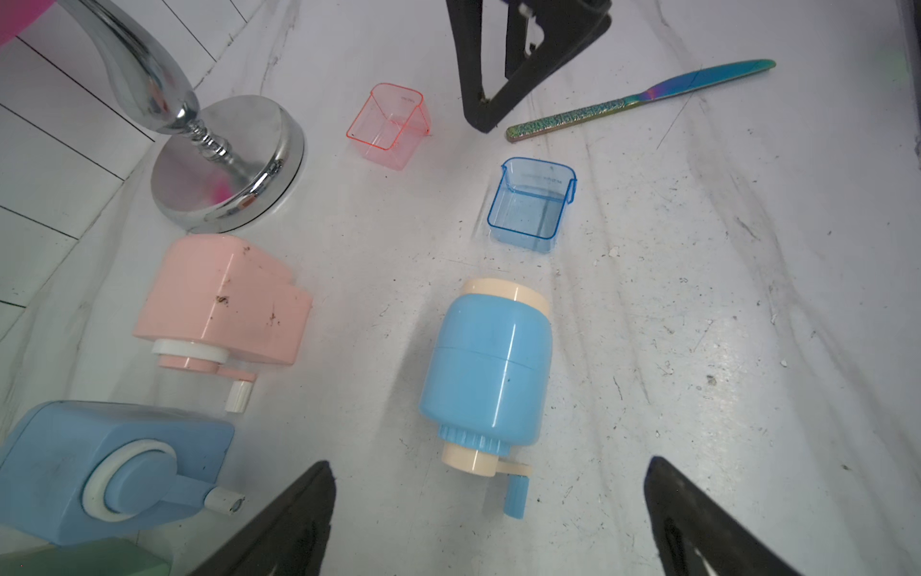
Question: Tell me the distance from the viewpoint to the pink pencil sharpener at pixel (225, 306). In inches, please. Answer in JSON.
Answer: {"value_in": 7.1}

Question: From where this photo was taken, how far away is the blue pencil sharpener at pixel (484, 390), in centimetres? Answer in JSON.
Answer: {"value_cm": 12.8}

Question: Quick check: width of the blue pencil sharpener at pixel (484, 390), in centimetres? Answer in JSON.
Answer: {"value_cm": 5.2}

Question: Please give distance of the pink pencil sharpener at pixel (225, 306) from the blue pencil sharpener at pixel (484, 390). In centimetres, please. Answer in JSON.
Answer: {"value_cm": 15.5}

